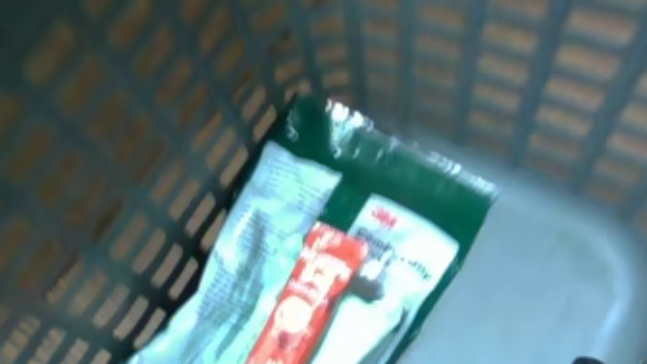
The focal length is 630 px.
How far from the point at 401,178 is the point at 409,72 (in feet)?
0.224

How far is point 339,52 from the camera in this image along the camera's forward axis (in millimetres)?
357

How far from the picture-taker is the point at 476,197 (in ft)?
1.279

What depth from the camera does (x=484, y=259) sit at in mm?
378

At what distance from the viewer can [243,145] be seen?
372 mm

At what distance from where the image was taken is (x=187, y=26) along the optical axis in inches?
11.54

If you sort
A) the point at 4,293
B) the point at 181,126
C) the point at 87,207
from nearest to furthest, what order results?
the point at 4,293 < the point at 87,207 < the point at 181,126

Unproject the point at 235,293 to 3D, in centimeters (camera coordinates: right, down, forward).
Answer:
(-5.0, 6.3, 35.2)

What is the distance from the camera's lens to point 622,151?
32.4 cm

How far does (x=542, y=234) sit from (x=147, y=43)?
0.247 meters

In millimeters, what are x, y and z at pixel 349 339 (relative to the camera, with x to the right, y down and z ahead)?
(12, 81, 329)

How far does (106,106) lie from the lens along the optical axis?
10.56 inches

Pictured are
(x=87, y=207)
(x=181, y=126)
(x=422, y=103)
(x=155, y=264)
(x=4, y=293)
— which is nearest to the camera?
(x=4, y=293)

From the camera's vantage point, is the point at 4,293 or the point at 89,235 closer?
the point at 4,293

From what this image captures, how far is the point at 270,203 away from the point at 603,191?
0.593 feet

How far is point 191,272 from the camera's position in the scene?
14.86 inches

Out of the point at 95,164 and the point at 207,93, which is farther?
the point at 207,93

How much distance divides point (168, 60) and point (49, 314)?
135mm

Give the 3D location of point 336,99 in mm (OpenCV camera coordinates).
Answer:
(6, -51, 392)

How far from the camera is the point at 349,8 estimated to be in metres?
0.326

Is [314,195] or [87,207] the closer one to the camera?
[87,207]

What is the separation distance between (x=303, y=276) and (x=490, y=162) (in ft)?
0.449
